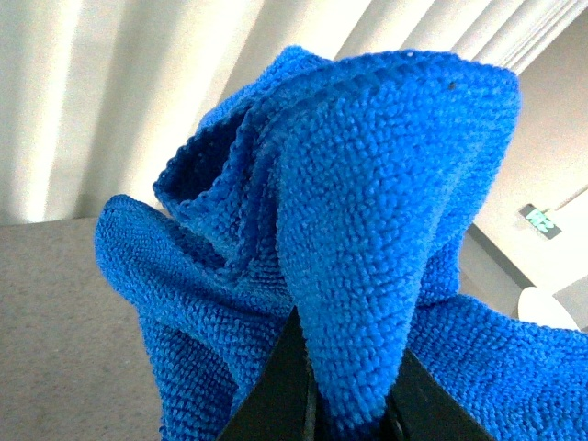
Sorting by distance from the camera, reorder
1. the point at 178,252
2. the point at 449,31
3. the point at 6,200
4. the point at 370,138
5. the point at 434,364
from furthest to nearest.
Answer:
the point at 449,31 → the point at 6,200 → the point at 178,252 → the point at 434,364 → the point at 370,138

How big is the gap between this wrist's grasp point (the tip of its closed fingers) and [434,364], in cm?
3.2

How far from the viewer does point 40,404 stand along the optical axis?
0.369 metres

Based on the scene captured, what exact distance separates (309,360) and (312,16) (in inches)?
19.37

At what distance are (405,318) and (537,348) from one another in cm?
5.4

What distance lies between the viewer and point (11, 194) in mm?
470

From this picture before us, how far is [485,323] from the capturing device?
97 mm

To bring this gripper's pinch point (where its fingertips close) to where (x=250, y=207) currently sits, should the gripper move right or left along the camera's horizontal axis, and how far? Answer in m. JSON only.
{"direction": "left", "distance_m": 0.019}

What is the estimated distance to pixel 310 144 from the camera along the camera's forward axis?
0.066 meters

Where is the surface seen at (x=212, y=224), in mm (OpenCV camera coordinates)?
(-21, 0, 94)

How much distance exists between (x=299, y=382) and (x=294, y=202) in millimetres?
32

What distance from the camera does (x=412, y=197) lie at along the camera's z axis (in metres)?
0.064

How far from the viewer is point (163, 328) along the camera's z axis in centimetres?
11.1

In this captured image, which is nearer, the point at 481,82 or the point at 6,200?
the point at 481,82

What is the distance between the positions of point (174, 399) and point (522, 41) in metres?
0.994

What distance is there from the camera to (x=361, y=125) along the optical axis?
0.204ft

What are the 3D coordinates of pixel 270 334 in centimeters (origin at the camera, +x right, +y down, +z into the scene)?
(-0.6, 2.8, 9.6)

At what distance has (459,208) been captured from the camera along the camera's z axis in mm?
88

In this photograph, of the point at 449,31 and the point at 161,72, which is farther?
the point at 449,31

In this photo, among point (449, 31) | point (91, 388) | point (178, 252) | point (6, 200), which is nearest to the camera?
point (178, 252)

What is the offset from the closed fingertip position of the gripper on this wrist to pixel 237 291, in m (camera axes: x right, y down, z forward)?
(-0.025, -0.003, 0.003)

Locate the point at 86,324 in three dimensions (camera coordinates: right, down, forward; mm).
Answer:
(-257, 123, 451)

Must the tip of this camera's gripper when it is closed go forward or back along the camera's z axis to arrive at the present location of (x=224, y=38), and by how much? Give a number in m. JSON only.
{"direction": "forward", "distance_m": 0.323}

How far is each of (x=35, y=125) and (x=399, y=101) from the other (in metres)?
0.473

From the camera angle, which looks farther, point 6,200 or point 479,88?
point 6,200

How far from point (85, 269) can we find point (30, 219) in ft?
0.349

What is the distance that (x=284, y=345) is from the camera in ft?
0.232
